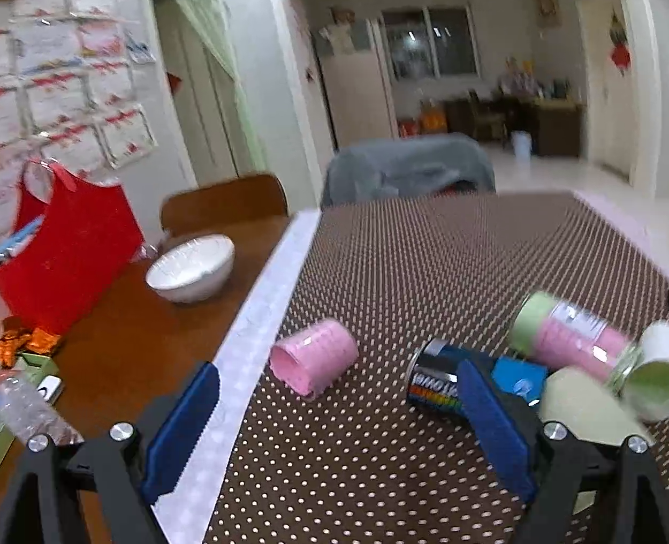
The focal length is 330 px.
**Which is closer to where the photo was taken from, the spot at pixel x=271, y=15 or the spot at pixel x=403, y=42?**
The spot at pixel x=271, y=15

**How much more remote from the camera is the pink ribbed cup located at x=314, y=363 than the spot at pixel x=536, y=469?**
0.233 m

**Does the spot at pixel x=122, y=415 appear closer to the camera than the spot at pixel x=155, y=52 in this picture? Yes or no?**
Yes

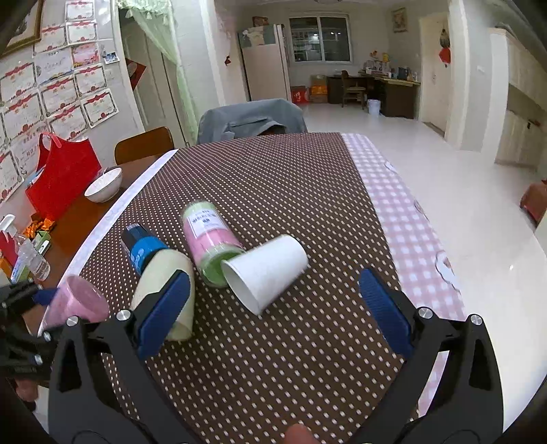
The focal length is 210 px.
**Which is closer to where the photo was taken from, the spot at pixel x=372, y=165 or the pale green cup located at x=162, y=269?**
The pale green cup located at x=162, y=269

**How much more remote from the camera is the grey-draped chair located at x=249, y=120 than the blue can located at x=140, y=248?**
0.643 m

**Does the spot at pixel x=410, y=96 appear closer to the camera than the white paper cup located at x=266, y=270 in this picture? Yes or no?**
No

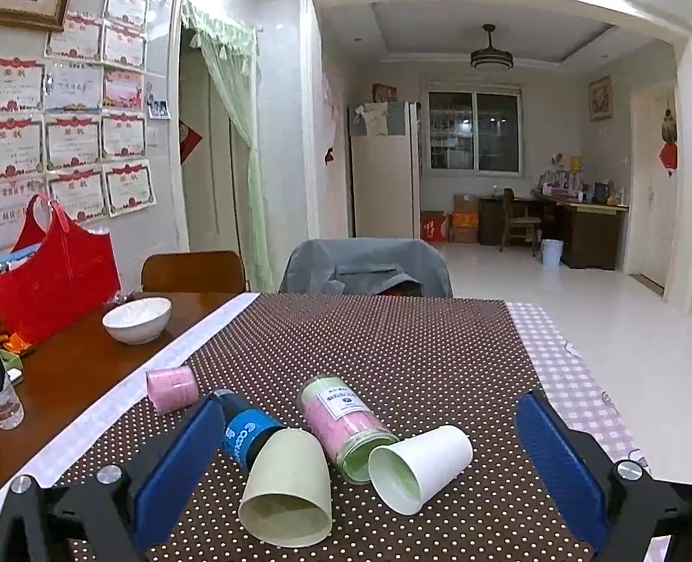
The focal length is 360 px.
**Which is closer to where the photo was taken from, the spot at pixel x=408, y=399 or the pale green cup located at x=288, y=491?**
The pale green cup located at x=288, y=491

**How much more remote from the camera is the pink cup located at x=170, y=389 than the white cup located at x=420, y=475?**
0.173 m

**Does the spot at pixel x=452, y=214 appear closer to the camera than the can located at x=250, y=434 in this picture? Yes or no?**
No

